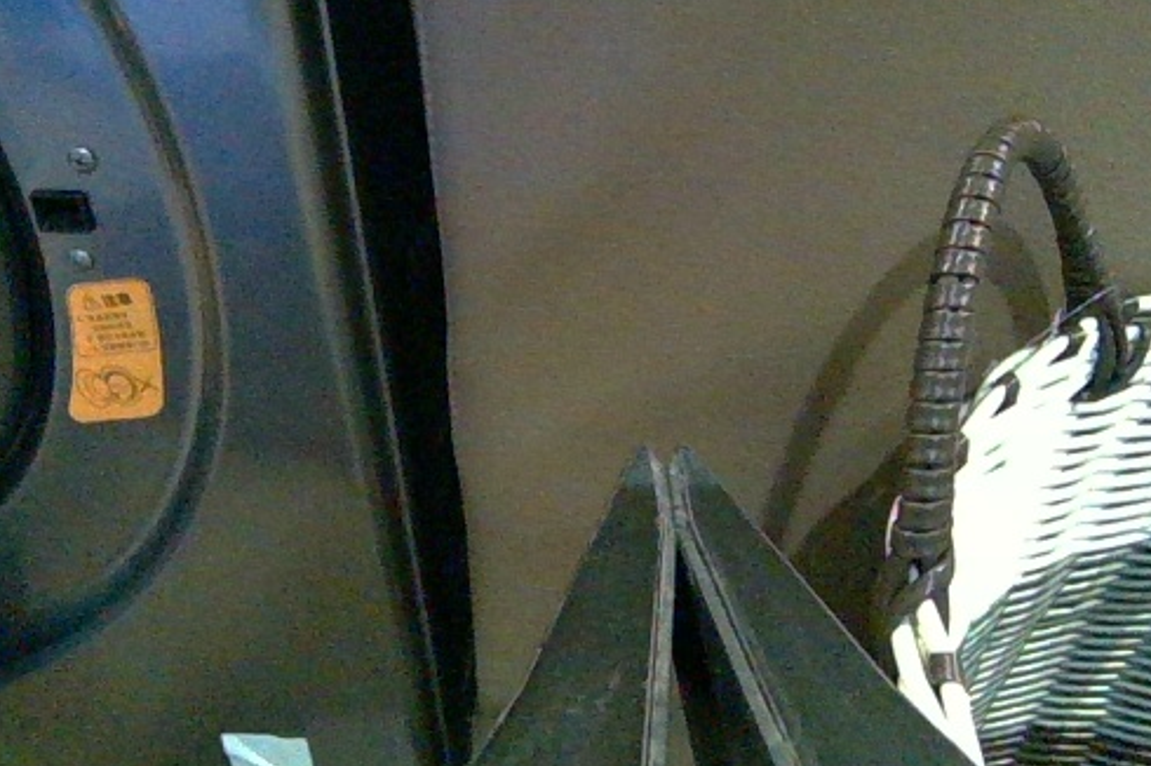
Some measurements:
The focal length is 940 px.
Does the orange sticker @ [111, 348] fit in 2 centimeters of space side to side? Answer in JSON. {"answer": false}
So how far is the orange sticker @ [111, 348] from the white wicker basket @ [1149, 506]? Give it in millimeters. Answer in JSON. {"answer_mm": 408}
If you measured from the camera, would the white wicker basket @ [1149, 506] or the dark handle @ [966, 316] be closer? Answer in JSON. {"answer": "dark handle"}
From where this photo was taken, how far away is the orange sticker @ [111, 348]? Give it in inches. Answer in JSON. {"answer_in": 13.5}
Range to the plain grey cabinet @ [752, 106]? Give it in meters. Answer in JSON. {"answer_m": 0.298}
